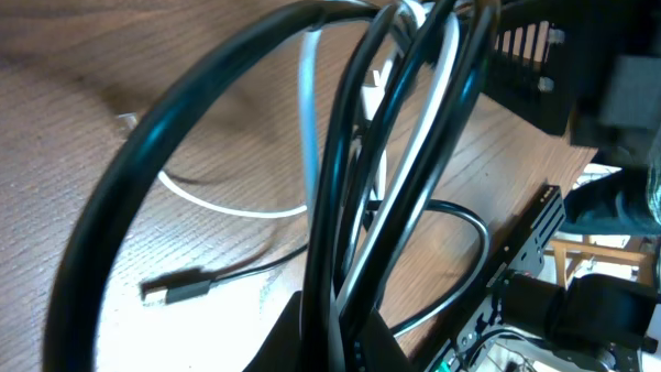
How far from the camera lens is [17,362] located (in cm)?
18.9

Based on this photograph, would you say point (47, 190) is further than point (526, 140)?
No

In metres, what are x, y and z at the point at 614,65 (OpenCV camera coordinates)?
(0.108, -0.046, 0.134)

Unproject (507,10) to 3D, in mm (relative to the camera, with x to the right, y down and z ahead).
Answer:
(78, -77, 156)

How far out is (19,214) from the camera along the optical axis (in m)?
0.184

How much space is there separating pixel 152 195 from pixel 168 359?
11.0 centimetres

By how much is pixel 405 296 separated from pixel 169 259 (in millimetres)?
239

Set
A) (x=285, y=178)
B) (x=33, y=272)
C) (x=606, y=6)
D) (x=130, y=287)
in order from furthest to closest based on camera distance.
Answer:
(x=285, y=178), (x=130, y=287), (x=33, y=272), (x=606, y=6)

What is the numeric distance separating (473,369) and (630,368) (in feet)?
0.496

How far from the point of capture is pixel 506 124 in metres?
0.456

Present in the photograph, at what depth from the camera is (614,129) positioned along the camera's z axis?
13.8 centimetres

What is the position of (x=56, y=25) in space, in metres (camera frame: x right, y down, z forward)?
(-0.143, -0.084, 0.186)

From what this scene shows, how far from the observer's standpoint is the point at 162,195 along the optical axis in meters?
0.223

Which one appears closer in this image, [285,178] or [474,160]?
[285,178]

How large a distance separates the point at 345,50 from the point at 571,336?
0.343m

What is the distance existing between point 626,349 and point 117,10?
458mm

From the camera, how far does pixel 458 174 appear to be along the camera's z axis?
0.404 m

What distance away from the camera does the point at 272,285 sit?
0.275 meters

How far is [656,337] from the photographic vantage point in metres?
0.294

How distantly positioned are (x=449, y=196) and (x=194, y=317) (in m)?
0.284

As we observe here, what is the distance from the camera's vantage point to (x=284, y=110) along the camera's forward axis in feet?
0.881

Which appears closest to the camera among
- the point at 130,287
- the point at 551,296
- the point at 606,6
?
the point at 606,6
